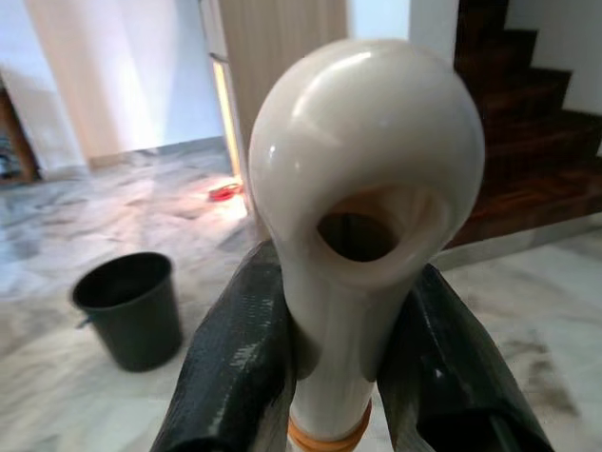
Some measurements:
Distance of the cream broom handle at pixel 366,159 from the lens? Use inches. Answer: around 2.5 inches
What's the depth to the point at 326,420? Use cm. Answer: around 9.2 centimeters
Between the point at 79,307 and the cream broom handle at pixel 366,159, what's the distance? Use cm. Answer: around 107.1 centimeters
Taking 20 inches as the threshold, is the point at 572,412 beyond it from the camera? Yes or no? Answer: yes
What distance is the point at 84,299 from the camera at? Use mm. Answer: around 1028 millimeters
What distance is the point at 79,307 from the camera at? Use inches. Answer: around 37.7 inches
